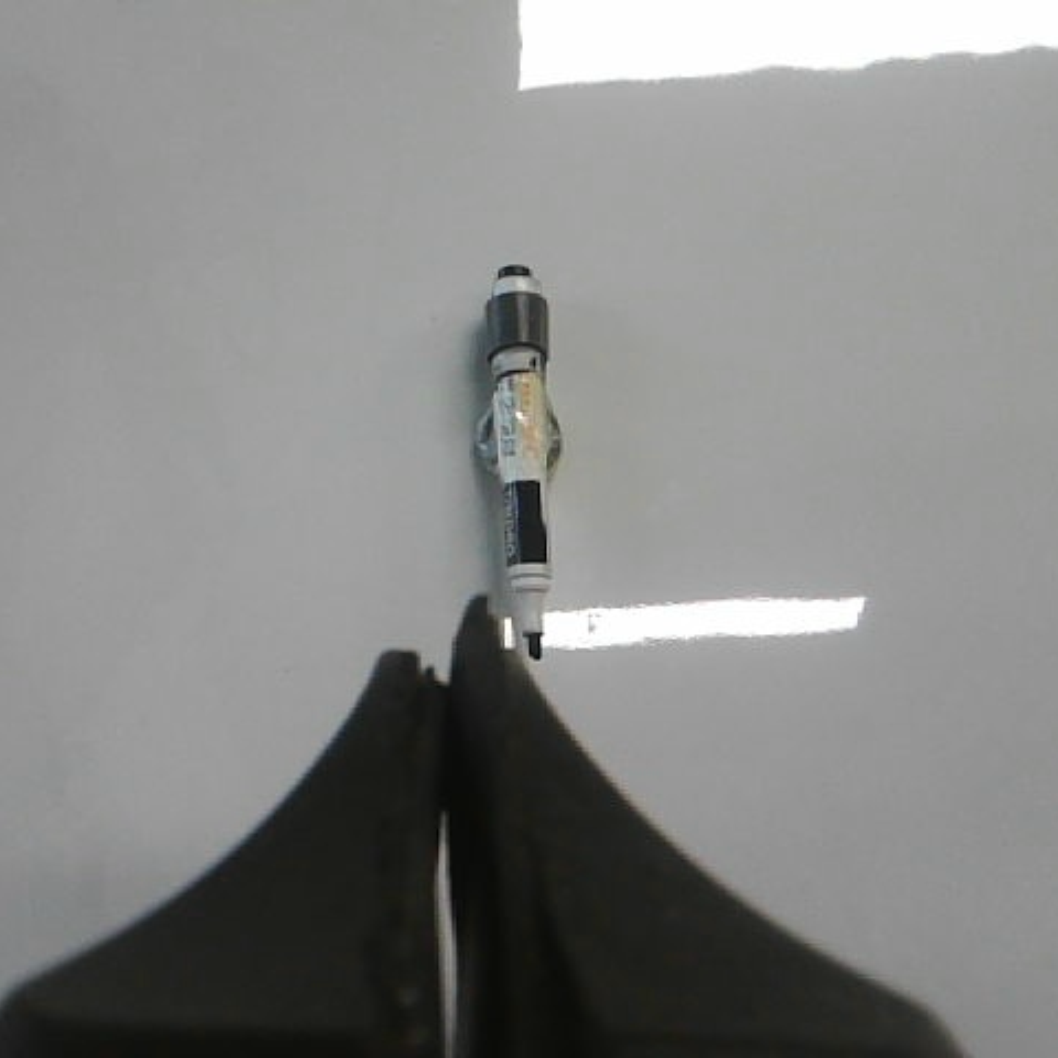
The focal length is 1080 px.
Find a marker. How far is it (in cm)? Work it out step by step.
Position in the image: (519, 435)
Endpoints: (519, 265), (519, 640)
Size in pixels = 640 - 265 = 375 px
Real size ~ 12.6 cm
Depth = focal length * real size / size in pixels = 1080 * 12.6 / 375 = 36.3 cm
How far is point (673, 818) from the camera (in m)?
0.360
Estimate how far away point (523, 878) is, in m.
0.077
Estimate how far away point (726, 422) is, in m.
0.382
